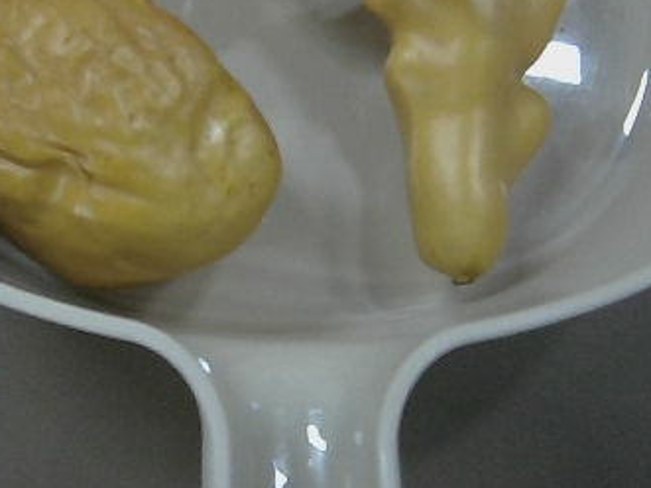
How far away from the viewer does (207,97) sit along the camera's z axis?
0.164m

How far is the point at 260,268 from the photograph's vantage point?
0.207 metres

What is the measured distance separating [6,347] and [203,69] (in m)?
0.083

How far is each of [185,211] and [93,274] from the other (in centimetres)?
2.4

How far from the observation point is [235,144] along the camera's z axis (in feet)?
0.541

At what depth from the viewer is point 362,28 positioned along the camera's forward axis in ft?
0.731

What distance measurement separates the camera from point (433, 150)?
18.8 cm

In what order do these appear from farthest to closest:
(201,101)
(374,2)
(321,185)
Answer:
(321,185) > (374,2) > (201,101)

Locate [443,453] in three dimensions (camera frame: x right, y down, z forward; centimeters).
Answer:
(2.6, 4.7, 20.9)

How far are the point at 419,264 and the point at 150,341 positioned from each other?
77 millimetres

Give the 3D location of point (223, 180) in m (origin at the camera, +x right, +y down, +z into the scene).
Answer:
(-0.018, -0.012, 0.164)

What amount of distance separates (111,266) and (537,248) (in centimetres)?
10.2

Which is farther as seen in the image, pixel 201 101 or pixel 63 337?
pixel 63 337

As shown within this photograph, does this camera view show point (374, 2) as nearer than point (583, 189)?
Yes

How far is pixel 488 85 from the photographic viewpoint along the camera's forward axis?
188 millimetres

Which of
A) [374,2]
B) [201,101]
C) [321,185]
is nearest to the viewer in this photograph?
[201,101]

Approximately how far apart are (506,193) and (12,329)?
0.369 feet

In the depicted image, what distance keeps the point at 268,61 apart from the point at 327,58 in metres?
0.014

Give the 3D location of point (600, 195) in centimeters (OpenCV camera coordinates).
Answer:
(6.4, -1.1, 22.3)

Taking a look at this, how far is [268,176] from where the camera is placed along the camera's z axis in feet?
0.553

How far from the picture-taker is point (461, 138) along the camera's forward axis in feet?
0.615

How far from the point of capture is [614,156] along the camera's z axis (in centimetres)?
22.6

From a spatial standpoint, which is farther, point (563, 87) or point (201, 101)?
point (563, 87)
